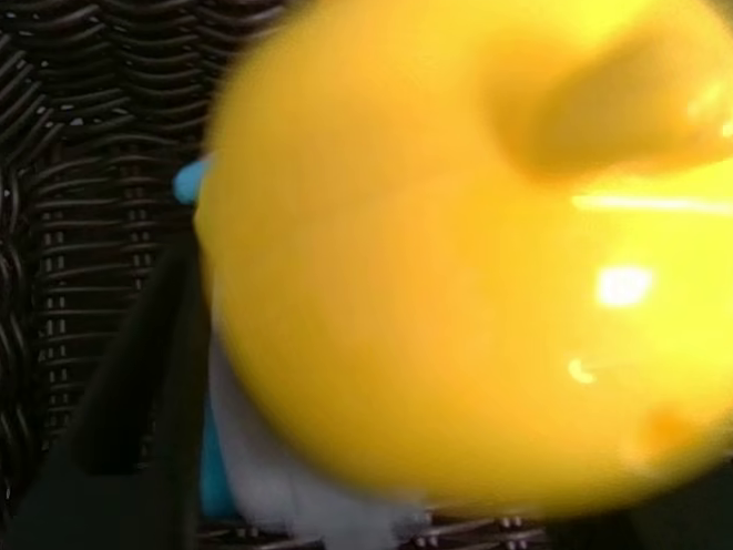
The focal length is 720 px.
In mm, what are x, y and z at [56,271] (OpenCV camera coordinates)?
(-77, -1, 170)

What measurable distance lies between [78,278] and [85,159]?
0.030 meters

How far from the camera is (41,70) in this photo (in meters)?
0.151

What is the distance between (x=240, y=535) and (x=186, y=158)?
0.096m

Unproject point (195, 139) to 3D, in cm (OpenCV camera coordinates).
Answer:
(-4.5, -3.5, 18.4)

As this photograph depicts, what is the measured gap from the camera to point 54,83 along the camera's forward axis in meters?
0.157

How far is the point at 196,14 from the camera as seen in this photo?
0.480 feet

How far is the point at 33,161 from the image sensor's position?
6.60 inches

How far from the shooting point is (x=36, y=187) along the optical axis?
6.65 inches

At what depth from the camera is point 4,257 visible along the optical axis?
0.520 ft

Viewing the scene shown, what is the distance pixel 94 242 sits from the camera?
17.4cm

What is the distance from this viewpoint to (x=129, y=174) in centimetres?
17.8

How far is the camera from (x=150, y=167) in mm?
180

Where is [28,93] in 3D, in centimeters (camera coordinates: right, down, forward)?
(-7.6, -4.1, 15.4)
